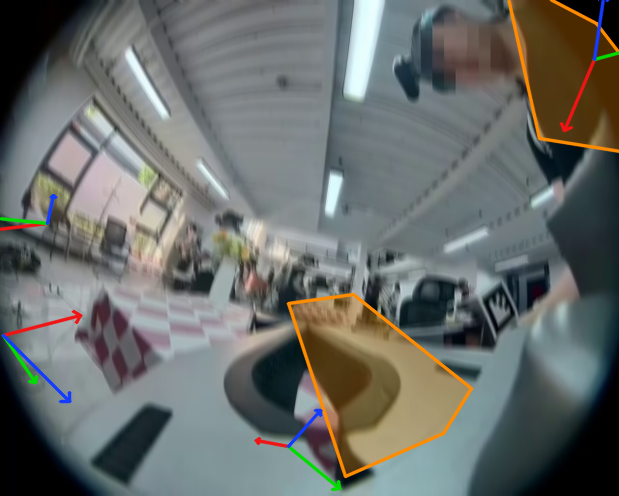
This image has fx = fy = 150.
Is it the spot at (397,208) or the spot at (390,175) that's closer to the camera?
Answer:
the spot at (390,175)
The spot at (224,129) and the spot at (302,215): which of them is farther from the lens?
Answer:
the spot at (302,215)
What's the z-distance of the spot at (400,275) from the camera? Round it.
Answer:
5.0 m
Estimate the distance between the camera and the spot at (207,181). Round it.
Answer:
3.4 m
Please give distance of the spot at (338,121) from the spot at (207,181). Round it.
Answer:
3.8 m
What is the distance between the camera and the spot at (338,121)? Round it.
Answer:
1.5 m
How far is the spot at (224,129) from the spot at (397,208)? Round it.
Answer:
3.6 m
